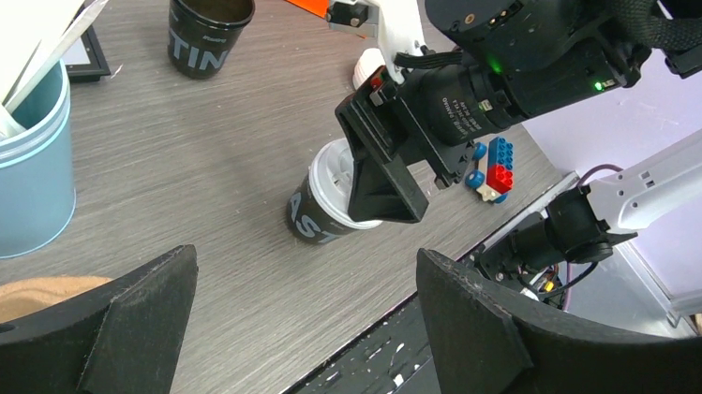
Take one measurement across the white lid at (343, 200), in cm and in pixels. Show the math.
True span ≈ 7.9 cm
Opposite edges: (322, 148), (355, 229)
Span in pixels = √((355 - 322)² + (229 - 148)²) = 87 px
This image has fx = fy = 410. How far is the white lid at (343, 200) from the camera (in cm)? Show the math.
Distance from the camera = focal length · true span / span in pixels = 410 · 7.9 / 87 = 37.2 cm
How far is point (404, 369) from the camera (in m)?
0.431
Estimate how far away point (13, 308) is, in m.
0.243
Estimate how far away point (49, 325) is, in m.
0.074
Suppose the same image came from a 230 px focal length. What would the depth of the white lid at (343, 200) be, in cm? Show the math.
Distance from the camera = focal length · true span / span in pixels = 230 · 7.9 / 87 = 20.9 cm
